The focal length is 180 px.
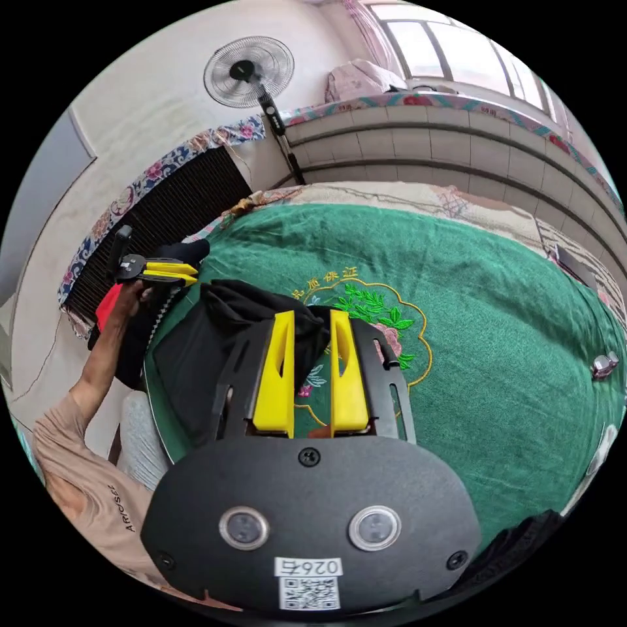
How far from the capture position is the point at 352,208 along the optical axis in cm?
45.3

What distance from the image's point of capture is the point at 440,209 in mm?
371

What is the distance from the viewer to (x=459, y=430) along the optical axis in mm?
161

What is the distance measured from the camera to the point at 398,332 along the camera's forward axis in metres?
0.263

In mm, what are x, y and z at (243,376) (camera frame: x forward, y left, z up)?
(75, 31, -26)

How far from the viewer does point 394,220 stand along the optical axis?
371mm

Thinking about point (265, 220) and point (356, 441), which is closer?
point (356, 441)

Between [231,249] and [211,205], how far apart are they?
59.3 centimetres

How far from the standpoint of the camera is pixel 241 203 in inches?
28.08

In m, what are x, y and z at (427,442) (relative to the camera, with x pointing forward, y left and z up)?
(0.173, -0.143, -0.158)

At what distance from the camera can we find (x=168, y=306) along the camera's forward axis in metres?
0.526

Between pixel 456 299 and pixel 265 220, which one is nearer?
pixel 456 299

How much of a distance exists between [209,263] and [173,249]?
16.2cm

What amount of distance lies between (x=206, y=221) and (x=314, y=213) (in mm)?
825

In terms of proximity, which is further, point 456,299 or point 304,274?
point 304,274

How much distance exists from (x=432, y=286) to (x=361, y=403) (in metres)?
0.290

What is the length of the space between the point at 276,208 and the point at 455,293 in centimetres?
66.7

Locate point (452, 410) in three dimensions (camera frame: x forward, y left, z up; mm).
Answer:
(178, -179, -121)

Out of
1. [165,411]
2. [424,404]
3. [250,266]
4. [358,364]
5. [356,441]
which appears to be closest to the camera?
[356,441]

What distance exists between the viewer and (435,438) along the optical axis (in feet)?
0.559

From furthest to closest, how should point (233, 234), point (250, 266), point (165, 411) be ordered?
point (233, 234) → point (250, 266) → point (165, 411)

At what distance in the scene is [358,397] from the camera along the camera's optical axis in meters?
0.068

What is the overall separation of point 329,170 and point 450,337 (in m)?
1.471
